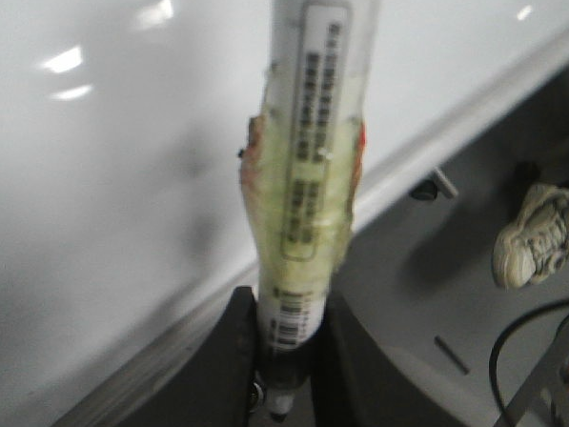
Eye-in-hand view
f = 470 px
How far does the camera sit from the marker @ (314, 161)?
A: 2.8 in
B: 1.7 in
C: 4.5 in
A
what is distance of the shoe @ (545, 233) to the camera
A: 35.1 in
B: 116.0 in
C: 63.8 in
A
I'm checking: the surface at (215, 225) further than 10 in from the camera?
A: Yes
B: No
B
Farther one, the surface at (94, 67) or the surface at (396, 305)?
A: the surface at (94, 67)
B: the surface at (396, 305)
B
